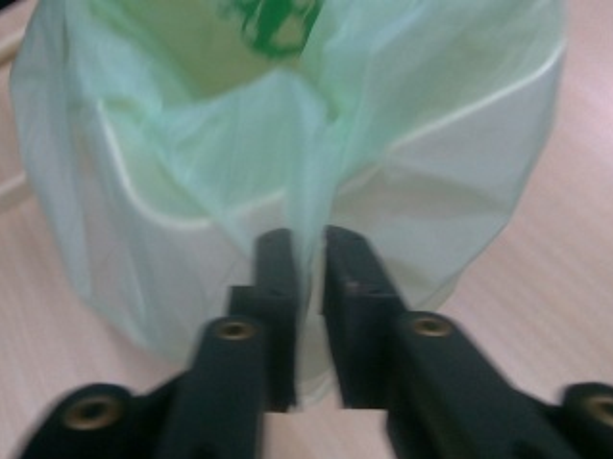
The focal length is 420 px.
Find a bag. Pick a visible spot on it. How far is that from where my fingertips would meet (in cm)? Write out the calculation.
Where the fingertips would meet: at (301, 255), depth ≈ 11.2 cm
Bag: at (231, 120), depth ≈ 14.0 cm
Ahead = object depth - fingertip depth = 14.0 - 11.2 = 2.8 cm
Right of the fingertips ≈ -2.1 cm
Down from the fingertips ≈ -4.4 cm
Distance = sqrt(ahead^2 + right^2 + down^2) = sqrt(2.8^2 + (-2.1)^2 + (-4.4)^2) = 5.6 cm
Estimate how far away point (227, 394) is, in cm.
5.6
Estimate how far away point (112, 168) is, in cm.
12.9
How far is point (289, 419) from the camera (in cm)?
23.3
